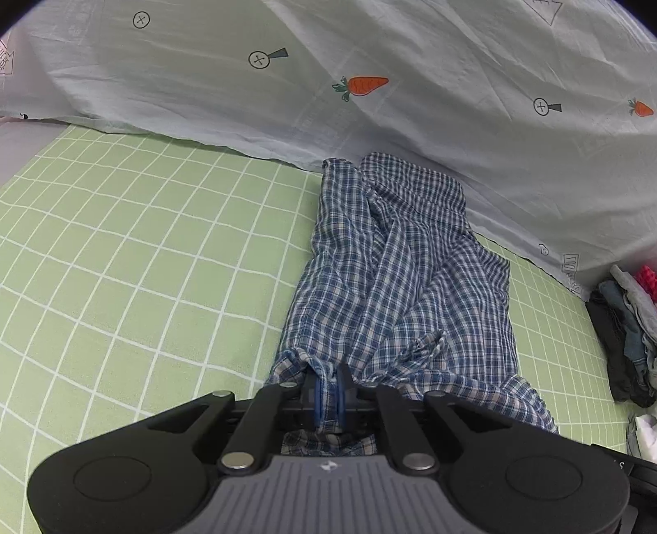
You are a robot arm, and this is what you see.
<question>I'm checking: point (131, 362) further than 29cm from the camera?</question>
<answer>No.</answer>
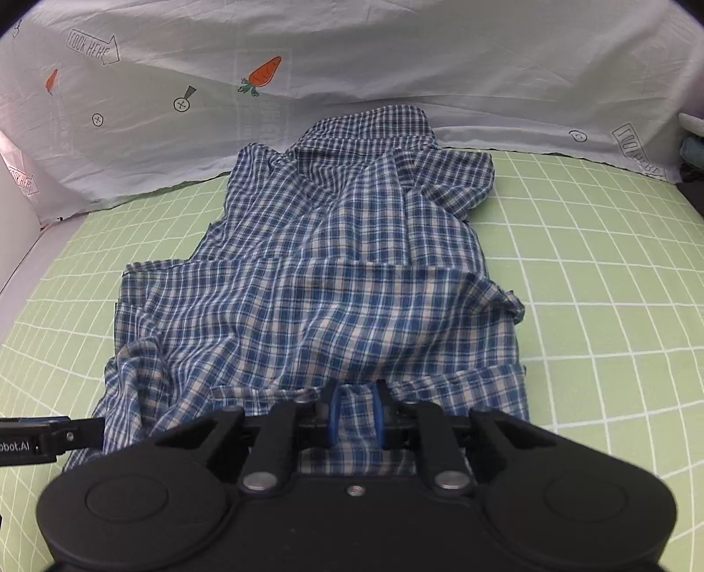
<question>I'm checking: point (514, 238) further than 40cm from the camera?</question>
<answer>No.</answer>
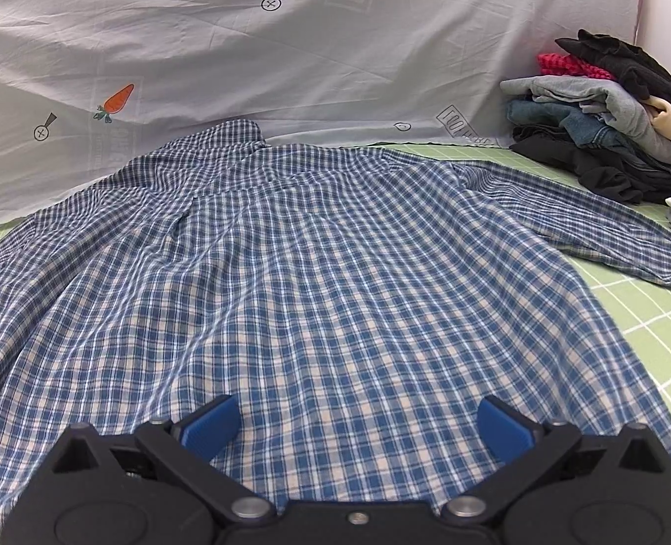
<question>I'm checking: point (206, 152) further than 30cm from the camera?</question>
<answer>Yes.</answer>
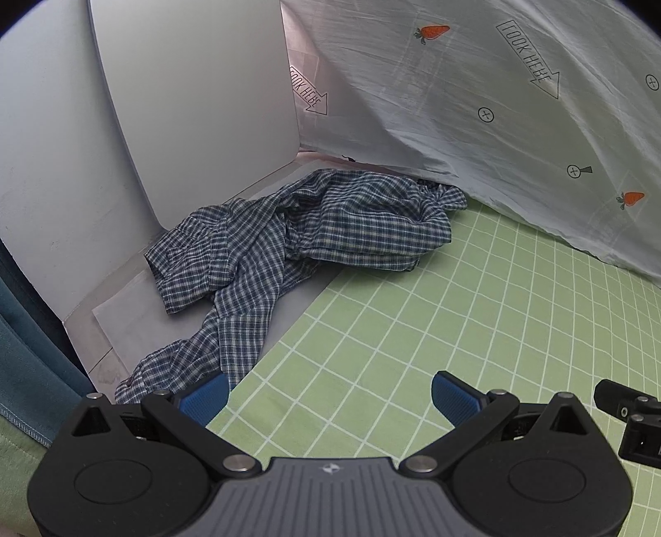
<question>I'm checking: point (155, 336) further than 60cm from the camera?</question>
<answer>No.</answer>
